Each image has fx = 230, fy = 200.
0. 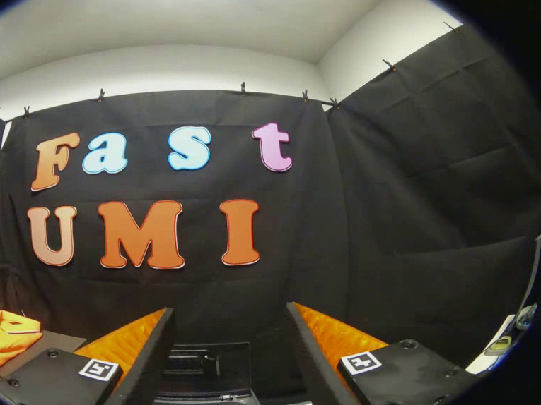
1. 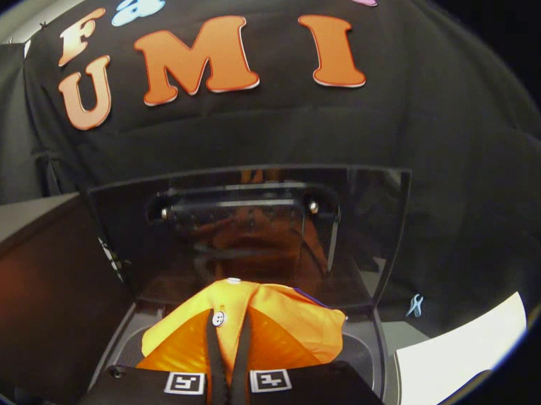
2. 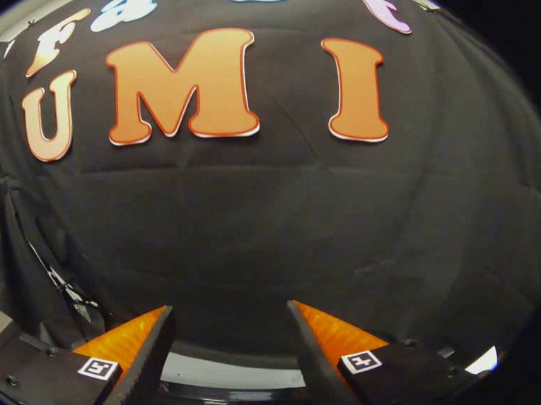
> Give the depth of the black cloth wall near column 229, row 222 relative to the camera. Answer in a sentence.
The depth of the black cloth wall near column 229, row 222 is 536 mm.
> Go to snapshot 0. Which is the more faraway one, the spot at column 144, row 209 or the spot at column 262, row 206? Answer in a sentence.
Between the spot at column 144, row 209 and the spot at column 262, row 206, the more distant from the lens is the spot at column 262, row 206.
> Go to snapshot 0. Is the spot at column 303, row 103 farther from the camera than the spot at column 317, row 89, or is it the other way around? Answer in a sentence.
Depth comparison of the spot at column 303, row 103 and the spot at column 317, row 89: the farther is the spot at column 317, row 89.
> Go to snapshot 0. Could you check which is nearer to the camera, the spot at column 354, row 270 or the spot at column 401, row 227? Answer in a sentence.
The nearer to the camera, of the spot at column 354, row 270 and the spot at column 401, row 227, is the spot at column 401, row 227.
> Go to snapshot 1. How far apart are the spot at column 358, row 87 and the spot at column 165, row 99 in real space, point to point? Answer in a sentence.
Measured point to point, the spot at column 358, row 87 and the spot at column 165, row 99 are 584 mm apart.
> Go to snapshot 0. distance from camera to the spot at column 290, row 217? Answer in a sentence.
In camera coordinates, the spot at column 290, row 217 has a depth of 1015 mm.
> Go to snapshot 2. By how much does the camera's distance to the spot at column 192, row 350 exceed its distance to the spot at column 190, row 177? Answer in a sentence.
From the camera, the spot at column 192, row 350 is more distant than the spot at column 190, row 177 by 314 mm.
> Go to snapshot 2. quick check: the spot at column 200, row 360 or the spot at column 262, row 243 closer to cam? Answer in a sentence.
In the depth comparison of the spot at column 200, row 360 and the spot at column 262, row 243, the closer one is the spot at column 262, row 243.
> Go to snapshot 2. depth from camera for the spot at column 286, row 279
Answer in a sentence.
The spot at column 286, row 279 lies at roughly 604 mm from the camera.
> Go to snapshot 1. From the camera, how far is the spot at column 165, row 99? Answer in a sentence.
The distance from the camera to the spot at column 165, row 99 is 579 mm.
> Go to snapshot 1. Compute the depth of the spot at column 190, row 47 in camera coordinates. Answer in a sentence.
Along the camera's viewing axis, the spot at column 190, row 47 is 497 mm out.
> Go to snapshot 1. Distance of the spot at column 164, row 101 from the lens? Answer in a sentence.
The estimated depth of the spot at column 164, row 101 from the camera is 582 mm.
